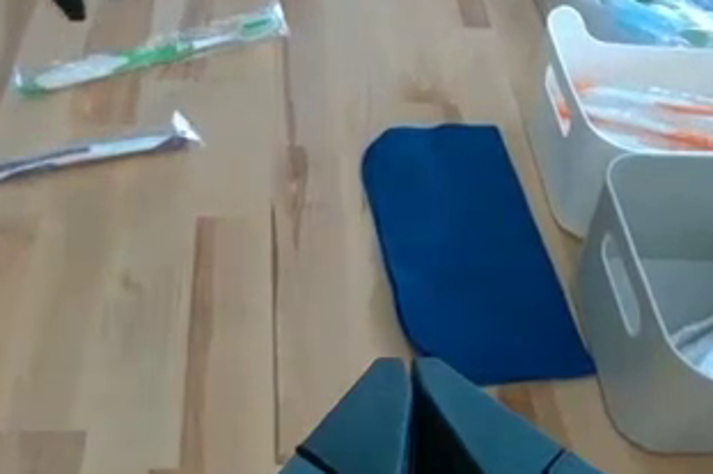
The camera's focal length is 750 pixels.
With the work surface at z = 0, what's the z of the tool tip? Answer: 23.3 cm
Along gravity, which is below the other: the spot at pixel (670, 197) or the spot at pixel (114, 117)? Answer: the spot at pixel (114, 117)
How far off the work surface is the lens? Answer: 32.8 cm
